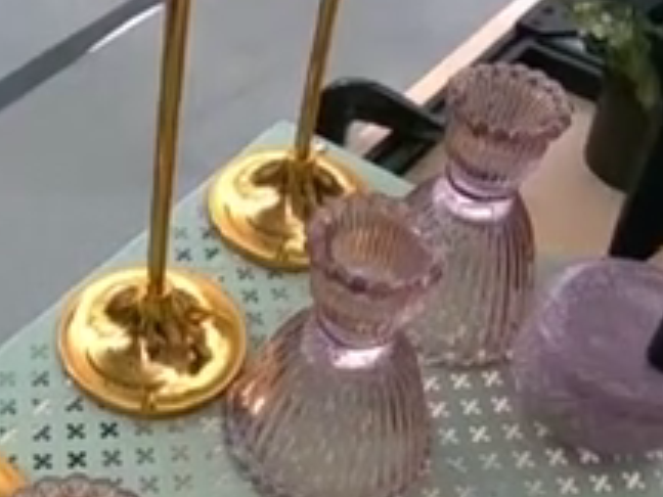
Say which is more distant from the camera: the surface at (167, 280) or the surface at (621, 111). The surface at (621, 111) is further.
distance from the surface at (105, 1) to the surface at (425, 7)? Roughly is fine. My estimate is 72cm.
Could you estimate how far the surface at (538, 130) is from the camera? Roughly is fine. Roughly 33cm from the viewpoint.
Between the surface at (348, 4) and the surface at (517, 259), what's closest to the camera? That would be the surface at (517, 259).
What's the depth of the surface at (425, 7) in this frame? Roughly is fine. The surface at (425, 7) sits about 240cm away.
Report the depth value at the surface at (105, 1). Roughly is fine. It's 227cm away.
